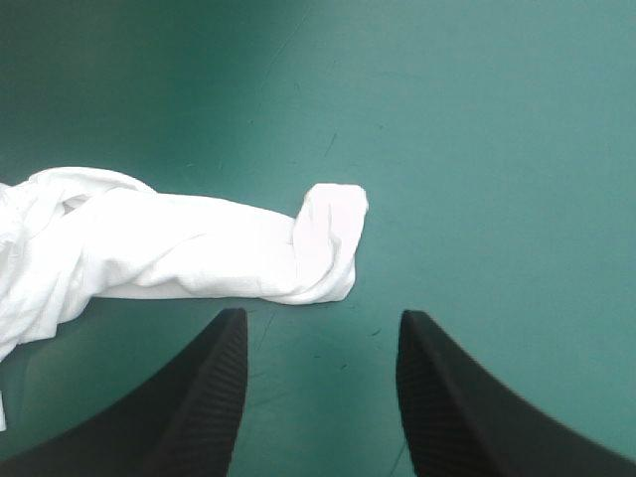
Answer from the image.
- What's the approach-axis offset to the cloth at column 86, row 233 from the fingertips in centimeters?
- 21.7 centimeters.
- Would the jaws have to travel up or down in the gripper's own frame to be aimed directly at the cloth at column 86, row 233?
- Go down.
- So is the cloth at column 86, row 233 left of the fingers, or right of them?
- It's left for the cloth at column 86, row 233.
